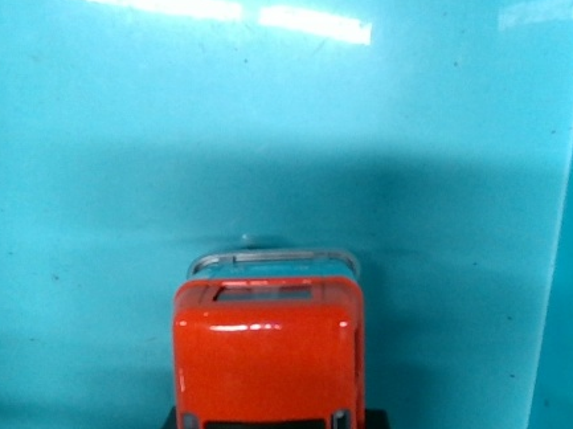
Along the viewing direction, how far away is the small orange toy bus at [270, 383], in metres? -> 0.116
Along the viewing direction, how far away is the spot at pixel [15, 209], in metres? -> 0.180
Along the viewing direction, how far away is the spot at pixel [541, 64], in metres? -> 0.164
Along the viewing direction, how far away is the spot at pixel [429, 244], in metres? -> 0.178
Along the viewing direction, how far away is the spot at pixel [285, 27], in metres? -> 0.165
